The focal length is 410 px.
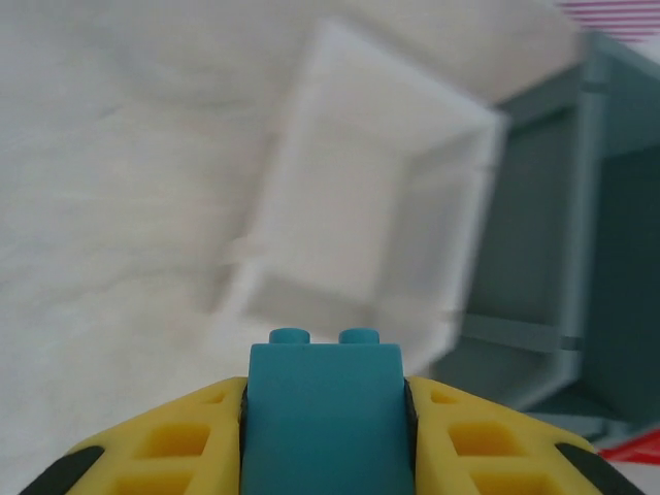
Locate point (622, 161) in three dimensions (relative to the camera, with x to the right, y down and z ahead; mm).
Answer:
(245, -72, 329)

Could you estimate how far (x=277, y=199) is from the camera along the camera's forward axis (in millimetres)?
191

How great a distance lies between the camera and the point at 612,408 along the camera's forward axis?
0.301 m

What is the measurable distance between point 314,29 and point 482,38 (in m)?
0.153

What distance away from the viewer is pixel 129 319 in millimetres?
234

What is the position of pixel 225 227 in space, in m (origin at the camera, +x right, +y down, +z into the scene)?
(-0.062, -0.014, 0.256)

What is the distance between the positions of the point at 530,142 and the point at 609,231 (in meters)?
0.141

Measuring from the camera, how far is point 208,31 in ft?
0.847

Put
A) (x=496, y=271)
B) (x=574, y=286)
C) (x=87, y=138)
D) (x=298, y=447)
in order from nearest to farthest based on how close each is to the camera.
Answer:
1. (x=298, y=447)
2. (x=574, y=286)
3. (x=87, y=138)
4. (x=496, y=271)

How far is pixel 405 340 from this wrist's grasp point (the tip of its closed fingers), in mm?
163

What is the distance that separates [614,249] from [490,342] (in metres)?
0.164

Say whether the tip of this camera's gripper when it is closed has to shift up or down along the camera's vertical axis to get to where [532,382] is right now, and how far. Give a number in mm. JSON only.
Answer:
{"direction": "down", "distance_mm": 35}

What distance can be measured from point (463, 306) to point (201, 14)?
0.850 feet

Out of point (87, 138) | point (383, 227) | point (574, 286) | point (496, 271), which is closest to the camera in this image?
point (574, 286)

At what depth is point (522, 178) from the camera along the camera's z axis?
10.02 inches

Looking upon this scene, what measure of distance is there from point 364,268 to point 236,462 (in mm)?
224

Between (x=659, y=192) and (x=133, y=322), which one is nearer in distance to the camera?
(x=133, y=322)

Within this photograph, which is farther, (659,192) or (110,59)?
(659,192)

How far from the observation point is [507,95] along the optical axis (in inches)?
13.61

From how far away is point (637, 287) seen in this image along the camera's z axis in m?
0.302

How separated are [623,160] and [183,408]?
38.7cm

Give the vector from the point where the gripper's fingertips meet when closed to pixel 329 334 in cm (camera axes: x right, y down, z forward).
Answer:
(0.3, 2.3, 18.4)

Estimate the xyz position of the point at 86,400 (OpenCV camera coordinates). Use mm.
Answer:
(-133, 85, 224)

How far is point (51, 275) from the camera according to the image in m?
0.221

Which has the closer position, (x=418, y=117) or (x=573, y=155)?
(x=573, y=155)

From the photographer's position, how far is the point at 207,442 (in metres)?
0.064

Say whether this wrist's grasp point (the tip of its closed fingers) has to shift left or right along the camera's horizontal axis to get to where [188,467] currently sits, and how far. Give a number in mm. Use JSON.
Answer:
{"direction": "left", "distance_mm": 20}
